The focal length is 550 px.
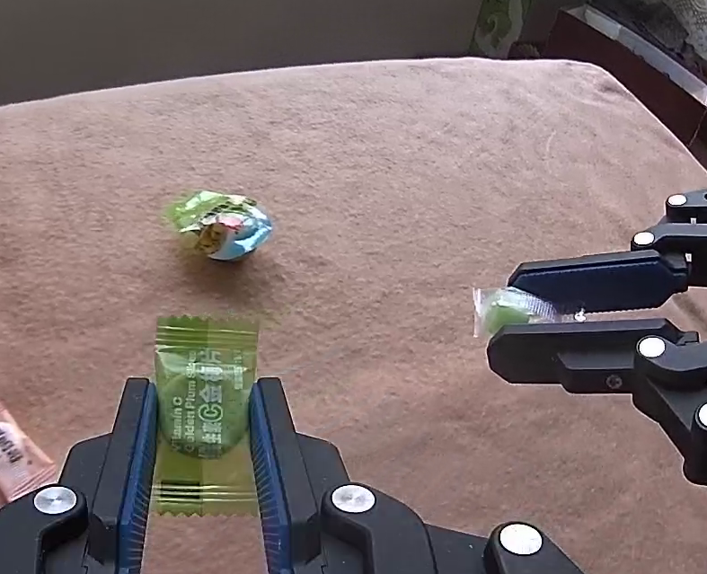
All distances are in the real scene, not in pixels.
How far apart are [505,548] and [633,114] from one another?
19.87 inches

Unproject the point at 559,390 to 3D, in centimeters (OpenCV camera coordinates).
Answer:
(9.9, 4.8, 24.6)

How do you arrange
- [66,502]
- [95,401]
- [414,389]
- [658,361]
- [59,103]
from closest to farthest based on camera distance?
1. [66,502]
2. [658,361]
3. [95,401]
4. [414,389]
5. [59,103]

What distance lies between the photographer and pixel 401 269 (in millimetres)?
273

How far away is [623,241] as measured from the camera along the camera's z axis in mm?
334

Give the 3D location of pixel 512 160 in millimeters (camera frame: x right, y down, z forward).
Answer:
(112, -82, 361)

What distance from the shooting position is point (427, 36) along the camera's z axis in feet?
3.137

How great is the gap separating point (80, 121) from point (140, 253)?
0.114 meters

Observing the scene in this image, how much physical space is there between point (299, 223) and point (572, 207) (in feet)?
0.615

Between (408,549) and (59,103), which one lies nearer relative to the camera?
(408,549)

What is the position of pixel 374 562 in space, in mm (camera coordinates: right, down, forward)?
(5, 38, 70)

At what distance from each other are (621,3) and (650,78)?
1.282 feet

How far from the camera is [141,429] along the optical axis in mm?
95

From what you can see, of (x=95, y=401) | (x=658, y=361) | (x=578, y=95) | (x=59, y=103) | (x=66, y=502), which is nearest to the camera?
(x=66, y=502)

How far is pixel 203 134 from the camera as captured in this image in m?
0.304

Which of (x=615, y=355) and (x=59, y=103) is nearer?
(x=615, y=355)

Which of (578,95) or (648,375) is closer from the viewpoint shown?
(648,375)

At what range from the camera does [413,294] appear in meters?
0.265

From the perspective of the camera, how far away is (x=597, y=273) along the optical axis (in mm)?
162

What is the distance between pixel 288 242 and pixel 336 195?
0.151 feet

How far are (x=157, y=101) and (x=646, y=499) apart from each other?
0.351 meters

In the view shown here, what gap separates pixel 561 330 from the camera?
0.468 feet

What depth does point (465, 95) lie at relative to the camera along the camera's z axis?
0.403 m
